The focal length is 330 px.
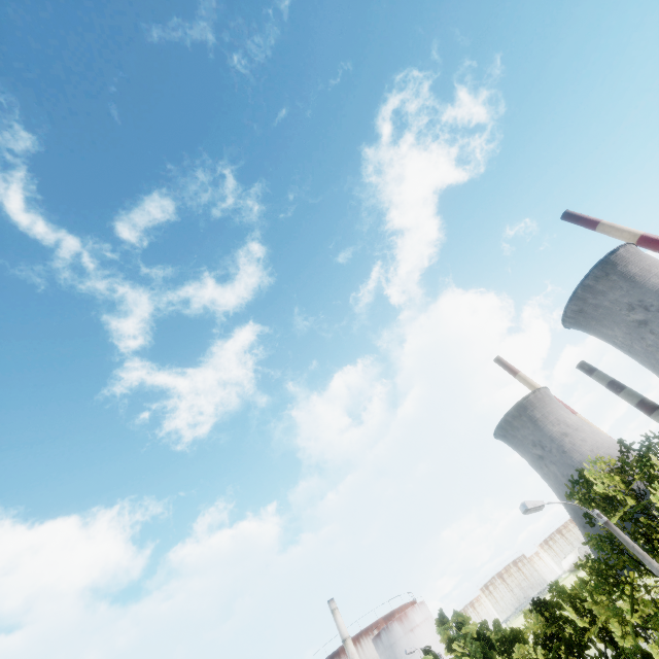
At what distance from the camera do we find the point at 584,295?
262 feet

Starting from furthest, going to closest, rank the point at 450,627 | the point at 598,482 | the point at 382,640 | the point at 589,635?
the point at 382,640 > the point at 450,627 > the point at 589,635 > the point at 598,482

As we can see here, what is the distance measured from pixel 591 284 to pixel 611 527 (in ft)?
285

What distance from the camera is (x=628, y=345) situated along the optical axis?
7562 cm

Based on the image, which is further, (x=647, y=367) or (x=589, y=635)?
(x=647, y=367)

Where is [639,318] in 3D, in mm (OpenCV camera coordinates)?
(67661, -2356, 71812)

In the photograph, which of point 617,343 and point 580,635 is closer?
point 580,635

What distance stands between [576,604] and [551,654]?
341 cm

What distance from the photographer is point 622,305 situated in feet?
244

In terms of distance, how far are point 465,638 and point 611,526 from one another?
85.9 ft

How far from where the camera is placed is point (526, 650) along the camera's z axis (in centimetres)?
2367

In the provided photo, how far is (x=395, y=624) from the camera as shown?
207 feet

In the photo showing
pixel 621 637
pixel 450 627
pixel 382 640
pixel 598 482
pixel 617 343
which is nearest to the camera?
pixel 598 482

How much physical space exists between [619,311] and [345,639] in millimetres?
89294

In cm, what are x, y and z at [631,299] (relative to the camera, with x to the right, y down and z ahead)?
(6707, -674, 7312)

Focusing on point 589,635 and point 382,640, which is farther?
point 382,640

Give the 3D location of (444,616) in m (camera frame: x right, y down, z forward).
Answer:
(10.95, 27.36, 31.44)

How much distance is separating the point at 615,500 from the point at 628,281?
8190 cm

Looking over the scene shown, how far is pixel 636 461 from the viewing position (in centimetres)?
1496

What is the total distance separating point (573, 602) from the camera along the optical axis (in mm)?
22000

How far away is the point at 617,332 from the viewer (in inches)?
3012

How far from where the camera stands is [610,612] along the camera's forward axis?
63.5 feet

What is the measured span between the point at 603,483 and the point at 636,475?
4.35 feet
